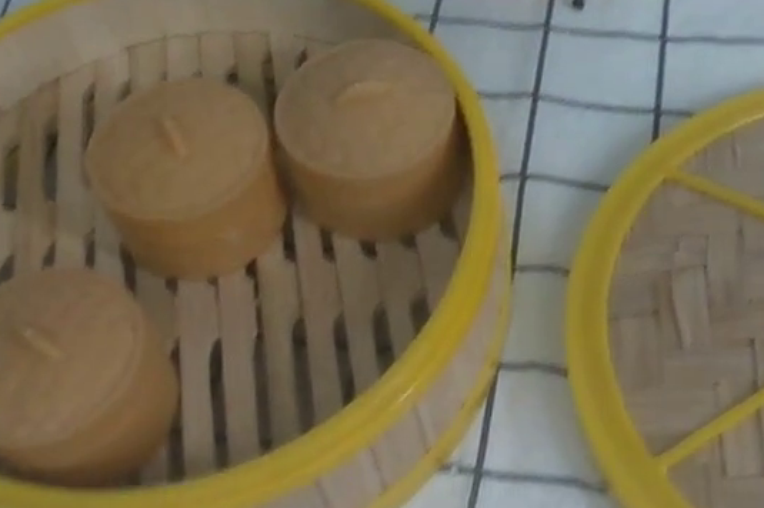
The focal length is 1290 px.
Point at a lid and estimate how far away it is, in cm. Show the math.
Location: (364, 112)
Edge pixels: (278, 129), (450, 87)
Size in the image = √((450 - 278)² + (129 - 87)²) = 177 px
Actual size ≈ 6.0 cm
Distance = focal length · actual size / size in the image = 1290 · 6.0 / 177 = 43.7 cm
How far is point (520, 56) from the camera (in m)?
0.541
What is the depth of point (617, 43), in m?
0.538
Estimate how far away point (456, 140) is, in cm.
43.6
